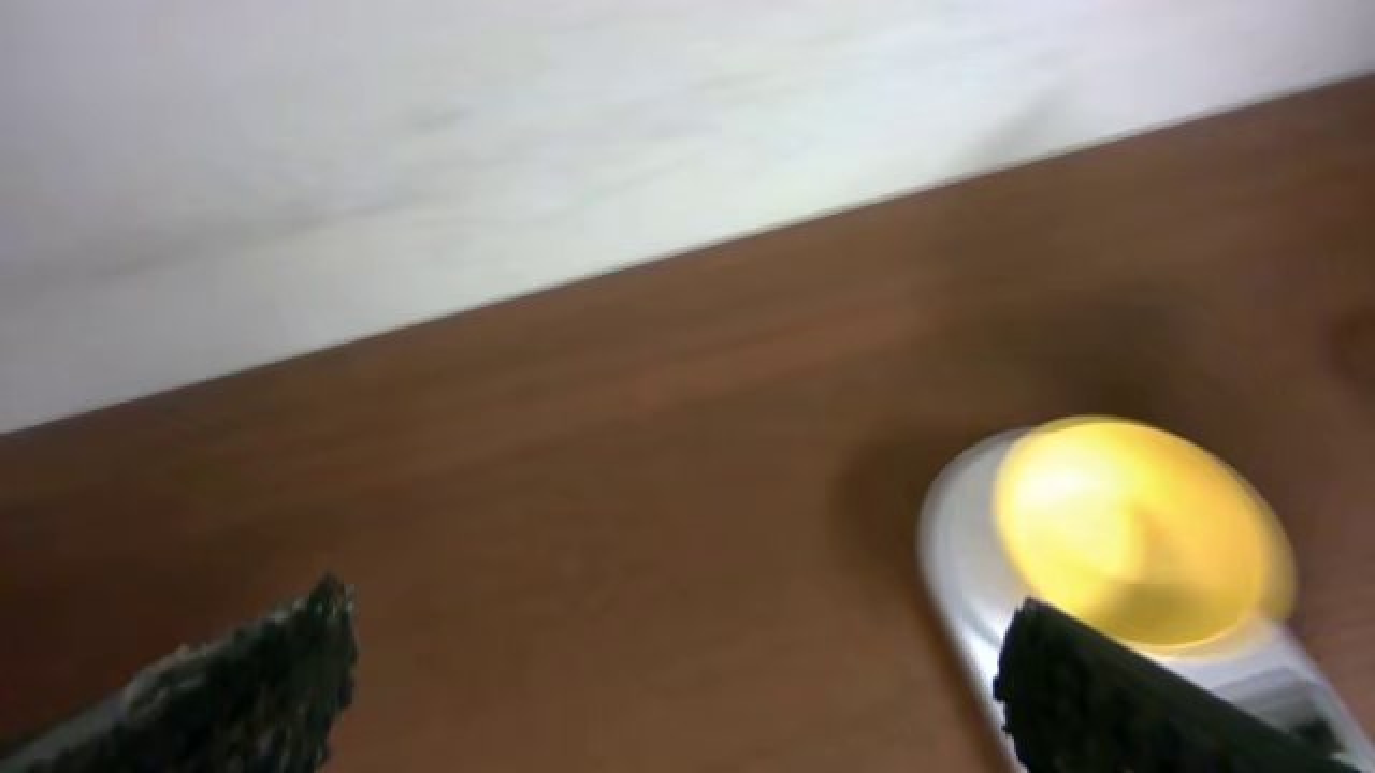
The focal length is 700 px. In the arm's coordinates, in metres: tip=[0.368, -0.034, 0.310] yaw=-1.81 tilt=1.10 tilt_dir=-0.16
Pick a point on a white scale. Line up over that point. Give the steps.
White scale: at (1262, 675)
Where the gripper would land: below the image
Gap right in the image ≈ 0.243 m
Gap up in the image ≈ 0.060 m
Image right, in the arm's axes = (cos(yaw), sin(yaw)) = (cos(-1.81), sin(-1.81)) = (-0.237, -0.972)
Image up, in the arm's axes = (-sin(yaw), cos(yaw)) = (0.972, -0.237)
Move = gap right * image right + gap up * image up = 0.243 * (-0.237, -0.972) + 0.060 * (0.972, -0.237) = (0.001, -0.250) m
Target = tip + move = (0.368, -0.034) + (0.001, -0.250) = (0.369, -0.284) m
Length of the move = sqrt(0.001^2 + (-0.250)^2) = 0.250 m
Lined up before moving (within 0.02 m)? 0.250 >= 0.02, so no
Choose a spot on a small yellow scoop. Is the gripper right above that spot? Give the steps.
Small yellow scoop: at (1139, 529)
Where the gripper would land: below the image
Gap right in the image ≈ 0.203 m
Gap up in the image ≈ 0.131 m
Image right, in the arm's axes = (cos(yaw), sin(yaw)) = (cos(-1.81), sin(-1.81)) = (-0.237, -0.972)
Image up, in the arm's axes = (-sin(yaw), cos(yaw)) = (0.972, -0.237)
Move = gap right * image right + gap up * image up = 0.203 * (-0.237, -0.972) + 0.131 * (0.972, -0.237) = (0.079, -0.228) m
Target = tip + move = (0.368, -0.034) + (0.079, -0.228) = (0.447, -0.262) m
Length of the move = sqrt(0.079^2 + (-0.228)^2) = 0.241 m
Lined up (within 0.02 m)? 0.241 >= 0.02, so no
